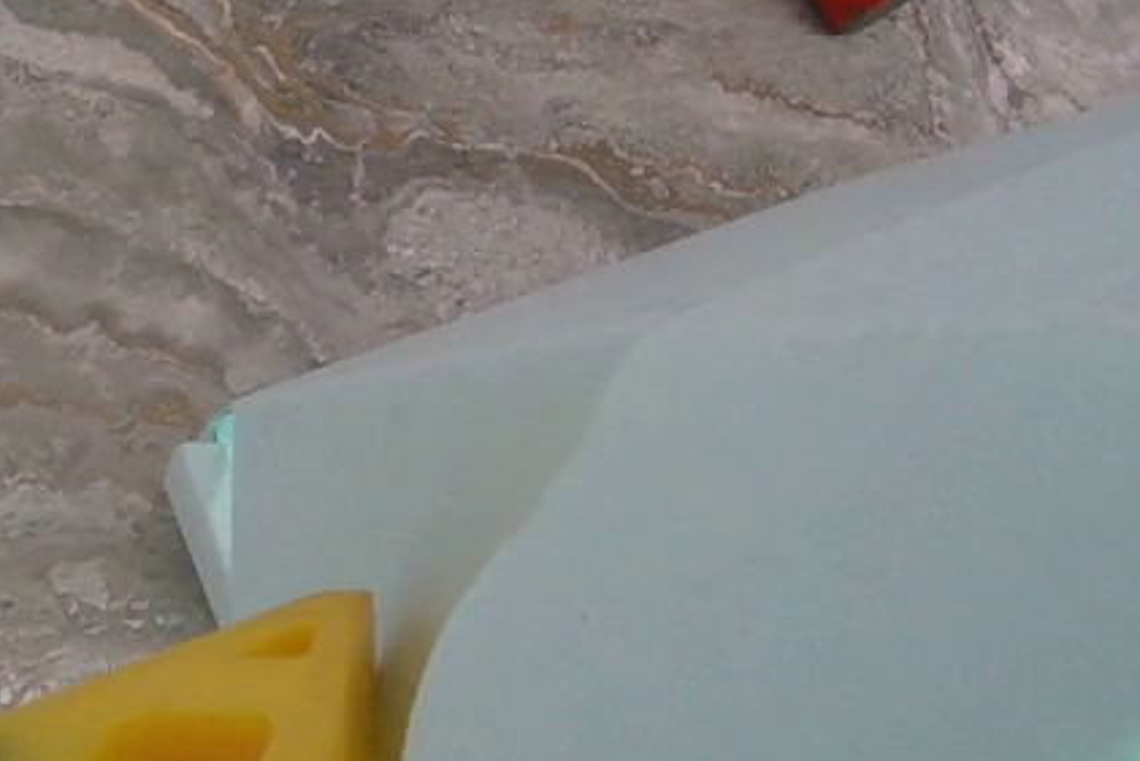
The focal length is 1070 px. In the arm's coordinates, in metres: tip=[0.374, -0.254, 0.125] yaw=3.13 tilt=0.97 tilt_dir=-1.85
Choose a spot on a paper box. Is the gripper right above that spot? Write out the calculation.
Paper box: at (843, 521)
Where the gripper would land: (437, 653)
Offset right in the picture ≈ 0.011 m
Offset up in the picture ≈ 0.003 m
Picture right, in the arm's axes = (cos(yaw), sin(yaw)) = (cos(3.13), sin(3.13)) = (-1.000, 0.012)
Picture up, in the arm's axes = (-sin(yaw), cos(yaw)) = (-0.012, -1.000)
Move = offset right * picture right + offset up * picture up = 0.011 * (-1.000, 0.012) + 0.003 * (-0.012, -1.000) = (-0.011, -0.003) m
New position = tip + move = (0.374, -0.254) + (-0.011, -0.003) = (0.363, -0.257) m
Length of the move = sqrt((-0.011)^2 + (-0.003)^2) = 0.011 m
Lined up (within 0.02 m)? 0.011 < 0.02, so yes
